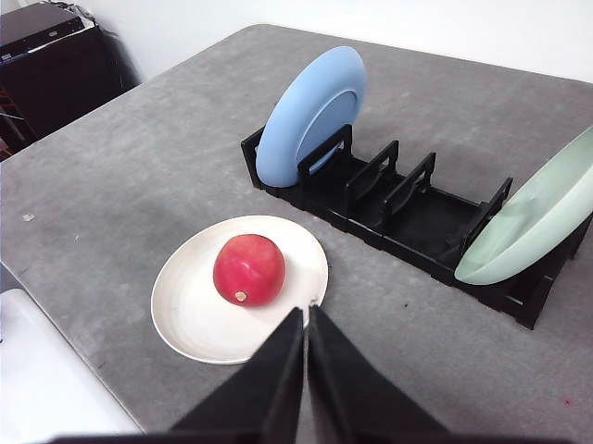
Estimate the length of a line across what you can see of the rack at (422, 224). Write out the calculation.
True size ≈ 13.0 cm
Opposite edges: (382, 249), (431, 153)
Apparent size = √((431 − 382)² + (249 − 153)²) = 108 px
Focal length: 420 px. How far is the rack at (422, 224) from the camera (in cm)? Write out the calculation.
Depth = focal length × true size / apparent size = 420 × 13.0 / 108 = 50.6 cm
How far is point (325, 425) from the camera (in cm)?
9.1
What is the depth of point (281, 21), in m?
1.073
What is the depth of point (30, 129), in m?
1.658
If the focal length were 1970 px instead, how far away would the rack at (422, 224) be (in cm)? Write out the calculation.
Depth = focal length × true size / apparent size = 1970 × 13.0 / 108 = 237.1 cm
